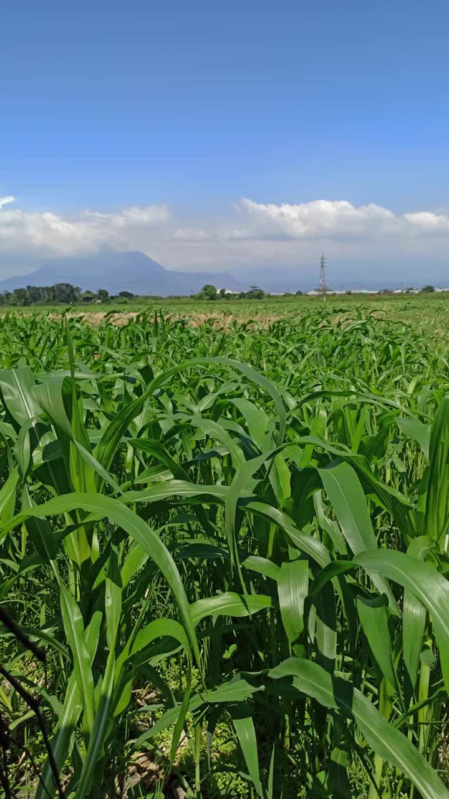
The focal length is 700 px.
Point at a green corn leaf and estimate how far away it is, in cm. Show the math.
Position in the image: (292, 596)
Edge pixels: (293, 648), (294, 560)
Size in the image = sqrt((294 - 293)**2 + (648 - 560)**2) = 88 px
Real size ~ 18.0 cm
Distance = focal length * real size / size in the image = 700 * 18.0 / 88 = 143.2 cm
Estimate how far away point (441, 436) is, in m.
1.472
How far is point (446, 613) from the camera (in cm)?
115.4
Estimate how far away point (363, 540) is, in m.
1.372
